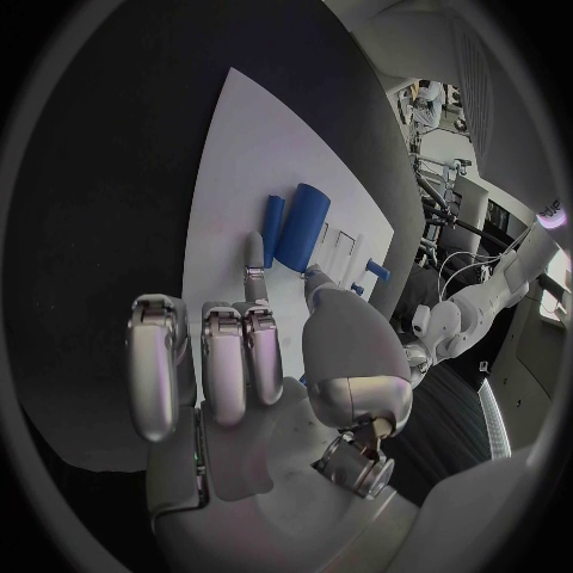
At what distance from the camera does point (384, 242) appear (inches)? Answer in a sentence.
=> Point (384, 242) lies at roughly 11.9 inches from the camera.
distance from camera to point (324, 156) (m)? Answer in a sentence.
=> From the lens, point (324, 156) is about 0.145 metres away.
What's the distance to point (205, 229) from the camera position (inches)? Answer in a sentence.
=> The z-distance from the camera to point (205, 229) is 4.5 inches.
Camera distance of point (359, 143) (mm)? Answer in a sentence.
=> Relative to the camera, point (359, 143) sits at a depth of 167 millimetres.
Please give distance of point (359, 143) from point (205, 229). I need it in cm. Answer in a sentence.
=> The distance from point (359, 143) to point (205, 229) is 20.7 centimetres.
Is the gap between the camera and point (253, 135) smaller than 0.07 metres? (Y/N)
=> N
